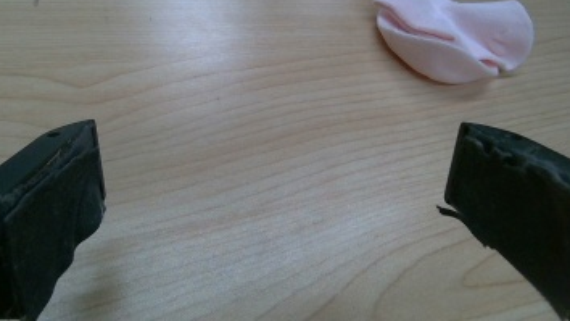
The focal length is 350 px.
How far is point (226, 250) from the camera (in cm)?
11.6
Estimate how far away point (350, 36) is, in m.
0.217
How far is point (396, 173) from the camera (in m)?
0.151
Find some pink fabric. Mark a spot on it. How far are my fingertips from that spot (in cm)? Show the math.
Where the fingertips would meet: at (269, 133), depth ≈ 11.2 cm
Pink fabric: at (462, 42), depth ≈ 20.5 cm
Ahead = object depth - fingertip depth = 20.5 - 11.2 = 9.3 cm
Right of the fingertips ≈ 12.2 cm
Down from the fingertips ≈ -5.2 cm
Distance = √(ahead² + right² + down²) = √(9.3² + 12.2² + (-5.2)²) = 16.2 cm
